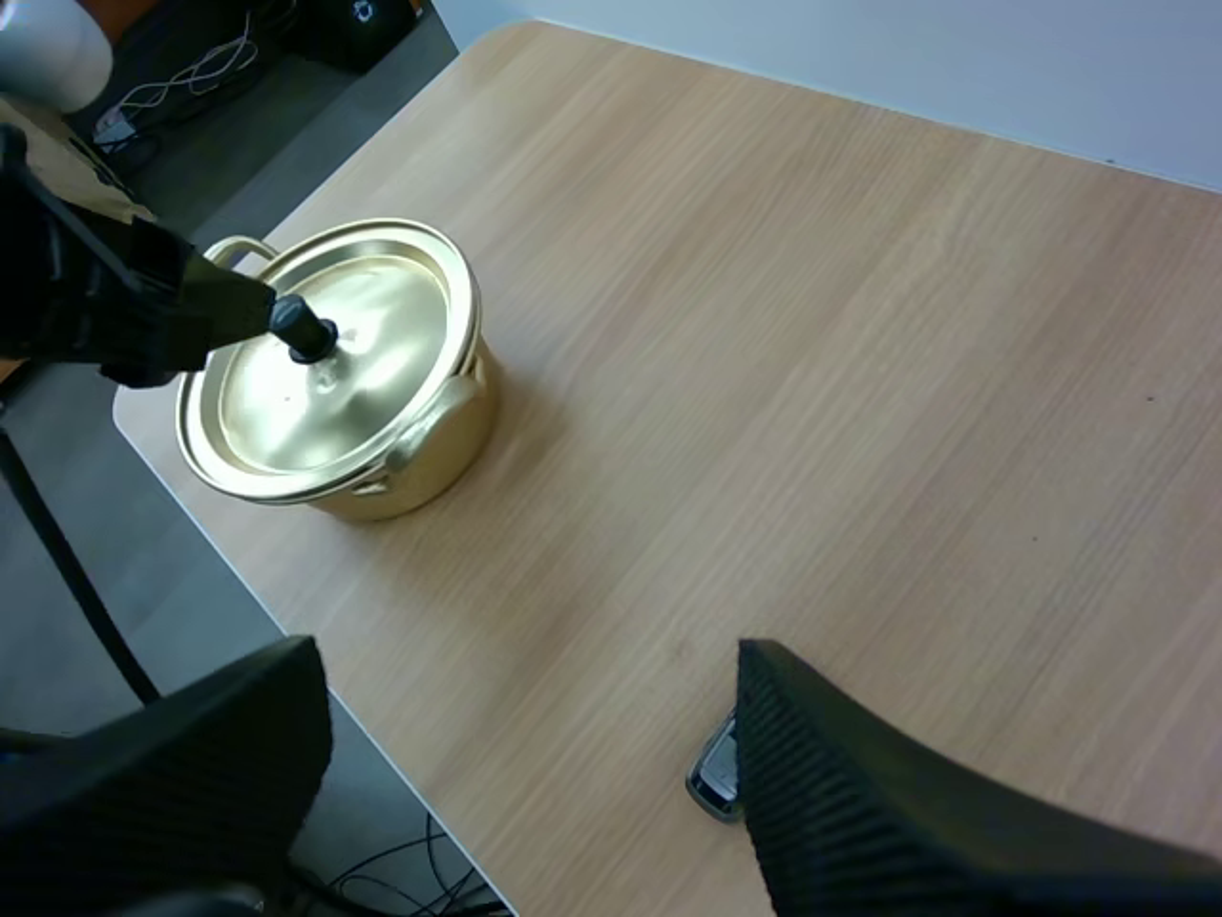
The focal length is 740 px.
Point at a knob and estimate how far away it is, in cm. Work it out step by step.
Position in the image: (308, 339)
Endpoints: (273, 308), (329, 353)
Span in pixels = sqrt((329 - 273)^2 + (353 - 308)^2) = 72 px
Real span: about 3.2 cm
Depth = focal length * real span / span in pixels = 740 * 3.2 / 72 = 32.9 cm
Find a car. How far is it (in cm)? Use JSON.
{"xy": [715, 774], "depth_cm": 27.7}
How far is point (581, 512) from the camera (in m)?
0.37
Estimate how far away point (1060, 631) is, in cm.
28.2
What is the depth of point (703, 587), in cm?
33.3
